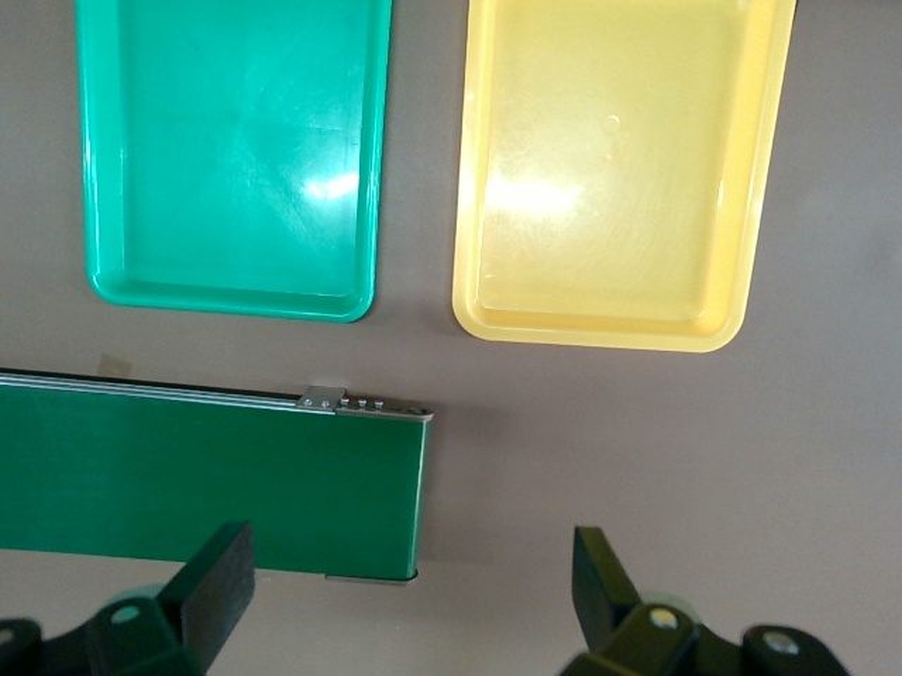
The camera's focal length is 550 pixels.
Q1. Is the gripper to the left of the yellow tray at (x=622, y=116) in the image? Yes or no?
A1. yes

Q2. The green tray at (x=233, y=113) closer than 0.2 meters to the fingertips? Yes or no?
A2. no

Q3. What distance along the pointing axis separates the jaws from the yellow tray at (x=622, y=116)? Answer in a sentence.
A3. The forward offset of the yellow tray at (x=622, y=116) from the gripper's fingertips along the gripper's axis is 0.344 meters.

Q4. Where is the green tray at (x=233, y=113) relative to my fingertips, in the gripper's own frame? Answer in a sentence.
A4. In the end effector's own frame, reaching the green tray at (x=233, y=113) takes a move of 0.181 meters left, 0.222 meters up and 0.342 meters forward.

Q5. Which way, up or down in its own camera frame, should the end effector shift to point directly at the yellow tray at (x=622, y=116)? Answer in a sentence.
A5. For pointing at the yellow tray at (x=622, y=116), the required shift in the wrist image is up.

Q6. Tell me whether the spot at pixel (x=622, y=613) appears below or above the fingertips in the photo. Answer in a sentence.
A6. The spot at pixel (x=622, y=613) appears below the fingertips in the photo.

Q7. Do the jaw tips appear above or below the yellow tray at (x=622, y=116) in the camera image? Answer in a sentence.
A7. The jaw tips appear below the yellow tray at (x=622, y=116) in the camera image.

